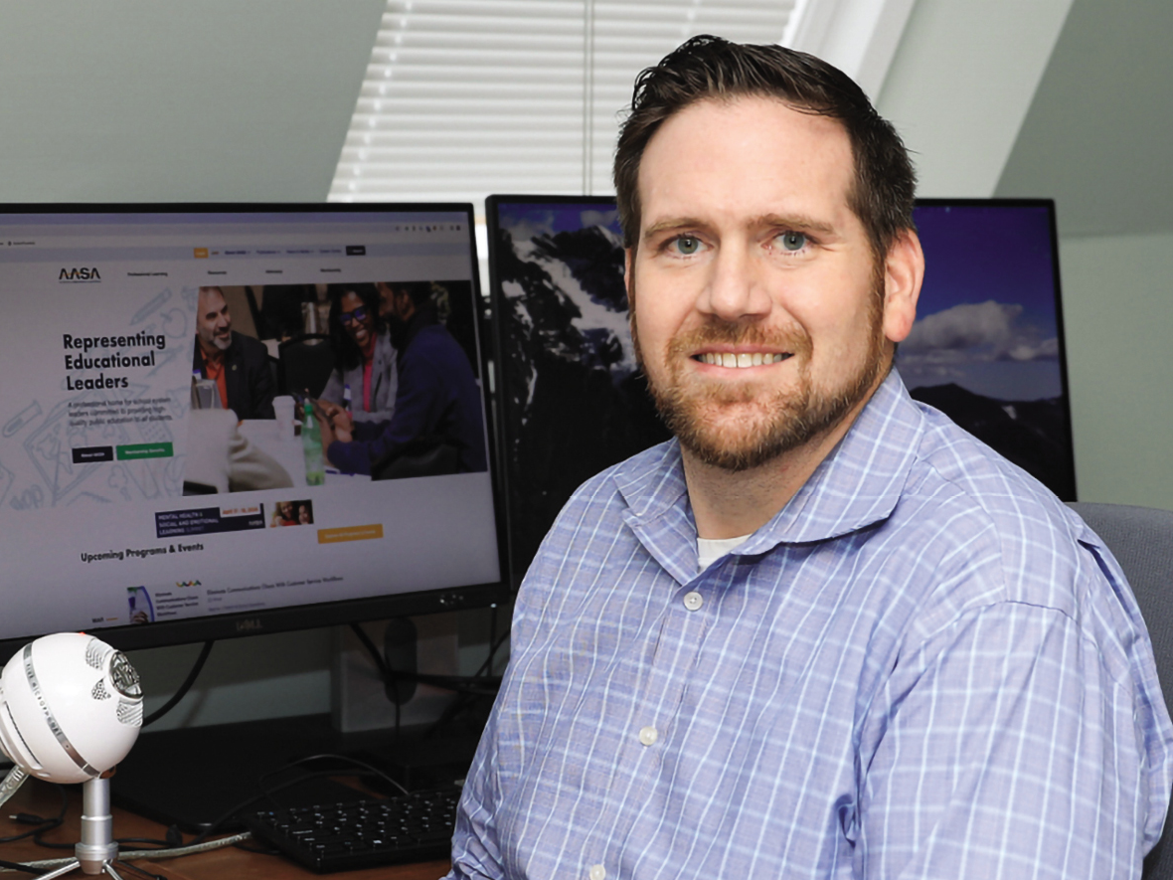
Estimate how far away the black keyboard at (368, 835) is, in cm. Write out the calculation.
Edges: (249, 823), (459, 799)
Actual size ≈ 21.1 cm
Size in the image = √((459 - 249)² + (823 - 799)²) = 211 px
Focal length ≈ 1430 px
Distance = focal length · actual size / size in the image = 1430 · 21.1 / 211 = 143.0 cm
